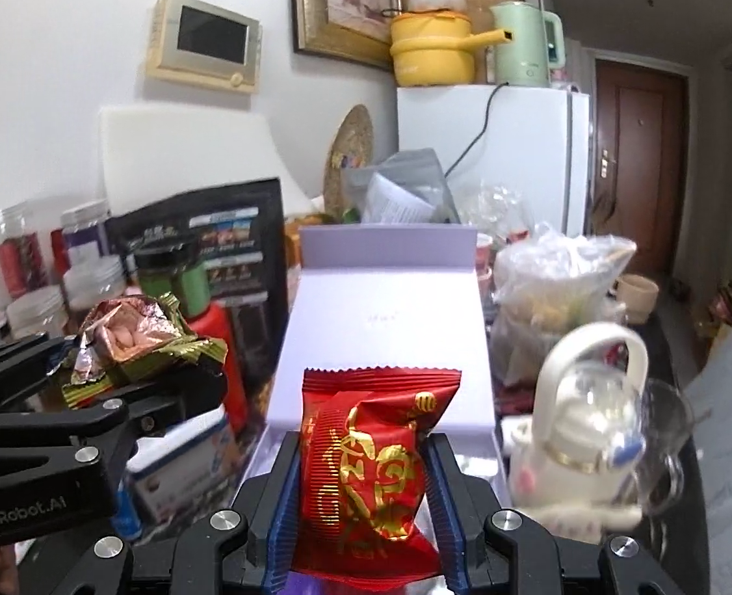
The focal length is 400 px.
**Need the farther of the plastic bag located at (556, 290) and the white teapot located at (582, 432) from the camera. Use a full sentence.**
As for the plastic bag located at (556, 290) and the white teapot located at (582, 432), the farther away is the plastic bag.

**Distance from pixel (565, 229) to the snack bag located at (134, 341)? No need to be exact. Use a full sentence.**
The Euclidean distance from the snack bag located at (134, 341) to pixel (565, 229) measures 101 cm.

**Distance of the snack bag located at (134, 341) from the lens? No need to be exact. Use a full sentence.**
The snack bag located at (134, 341) appears at a camera distance of 13 cm.

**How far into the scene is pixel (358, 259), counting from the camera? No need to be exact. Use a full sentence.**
The scene depth at pixel (358, 259) is 51 cm.

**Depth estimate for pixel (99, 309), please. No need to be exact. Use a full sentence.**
The image puts pixel (99, 309) at a depth of 14 cm.

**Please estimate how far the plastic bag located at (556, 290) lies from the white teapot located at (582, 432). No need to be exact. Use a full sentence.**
The plastic bag located at (556, 290) and the white teapot located at (582, 432) are 25 cm apart.

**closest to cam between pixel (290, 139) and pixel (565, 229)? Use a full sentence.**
Depth-wise, of pixel (290, 139) and pixel (565, 229), the nearer is pixel (290, 139).

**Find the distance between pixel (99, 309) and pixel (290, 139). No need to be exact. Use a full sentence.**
From pixel (99, 309) to pixel (290, 139) it is 74 cm.

